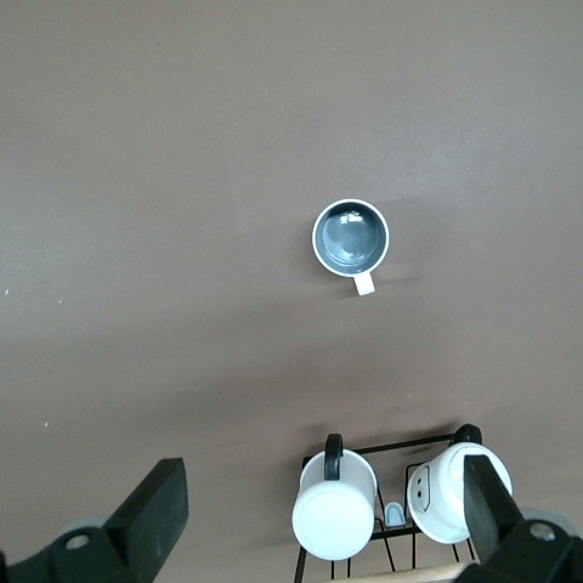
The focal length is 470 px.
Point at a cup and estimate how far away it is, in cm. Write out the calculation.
Position in the image: (333, 516)
Endpoints: (298, 494), (373, 500)
Span in pixels = √((373 − 298)² + (500 − 494)²) = 75 px
True span ≈ 8.2 cm
Distance = focal length × true span ÷ span in pixels = 470 × 8.2 ÷ 75 = 51.4 cm
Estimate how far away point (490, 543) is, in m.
0.118
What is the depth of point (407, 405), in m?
0.630
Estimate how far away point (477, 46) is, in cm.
55.8
